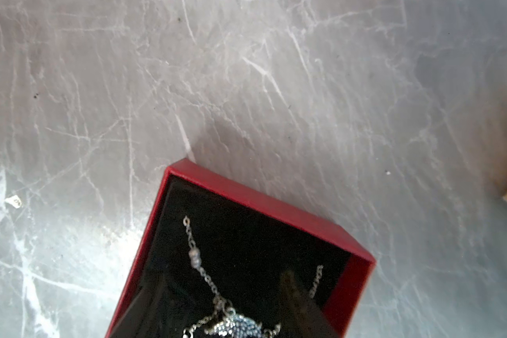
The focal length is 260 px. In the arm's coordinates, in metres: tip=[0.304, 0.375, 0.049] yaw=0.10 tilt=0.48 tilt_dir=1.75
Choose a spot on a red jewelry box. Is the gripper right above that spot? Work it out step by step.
Red jewelry box: pixel (342, 303)
Going straight down, the gripper lands at: (226, 270)
Offset right in the picture ≈ 0.045 m
Offset up in the picture ≈ -0.010 m
Picture right, in the arm's axes = (cos(yaw), sin(yaw)) = (cos(0.10), sin(0.10)) = (0.995, 0.100)
Picture up, in the arm's axes = (-sin(yaw), cos(yaw)) = (-0.100, 0.995)
Move = offset right × picture right + offset up × picture up = 0.045 × (0.995, 0.100) + (-0.010) × (-0.100, 0.995) = (0.046, -0.005) m
Target = tip + move = (0.304, 0.375) + (0.046, -0.005) = (0.350, 0.370) m
Length of the move = √(0.046² + (-0.005)²) = 0.046 m
Lined up (within 0.02 m)? 0.046 ≥ 0.02, so no
